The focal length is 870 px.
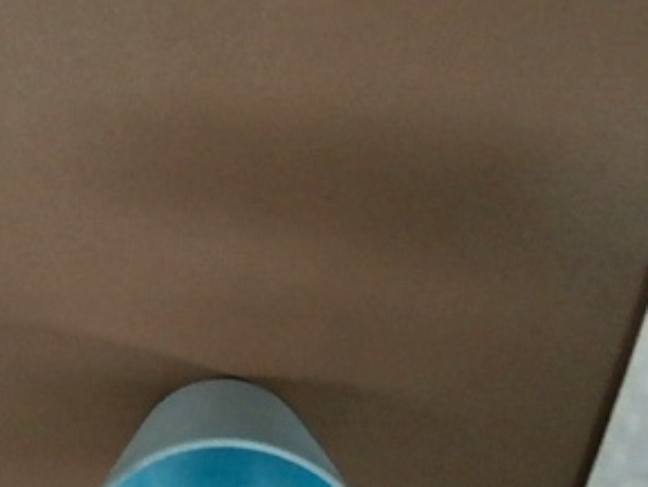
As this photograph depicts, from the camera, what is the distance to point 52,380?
0.274 m

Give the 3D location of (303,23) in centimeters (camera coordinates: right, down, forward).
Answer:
(-0.7, -6.7, 27.1)

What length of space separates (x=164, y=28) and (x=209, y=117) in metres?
0.031

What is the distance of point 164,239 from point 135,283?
0.057 feet

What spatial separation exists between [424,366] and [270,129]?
92 mm

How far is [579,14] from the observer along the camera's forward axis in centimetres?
28.1

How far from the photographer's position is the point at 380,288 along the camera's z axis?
0.285m

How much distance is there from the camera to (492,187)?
285 millimetres

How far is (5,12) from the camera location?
25.8 centimetres

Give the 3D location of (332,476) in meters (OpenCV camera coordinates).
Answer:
(0.002, 0.056, 0.212)

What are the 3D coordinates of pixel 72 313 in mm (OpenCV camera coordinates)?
(-81, 22, 272)

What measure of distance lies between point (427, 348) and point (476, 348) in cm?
1.6

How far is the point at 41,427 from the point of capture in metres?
0.276

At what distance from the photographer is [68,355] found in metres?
0.274

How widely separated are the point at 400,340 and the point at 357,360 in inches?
0.59

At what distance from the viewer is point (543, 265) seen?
0.290m

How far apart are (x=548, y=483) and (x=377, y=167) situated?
12.0 centimetres

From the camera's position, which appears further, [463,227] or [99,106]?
[463,227]

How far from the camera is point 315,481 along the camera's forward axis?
10.97 inches

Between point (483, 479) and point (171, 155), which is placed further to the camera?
point (483, 479)
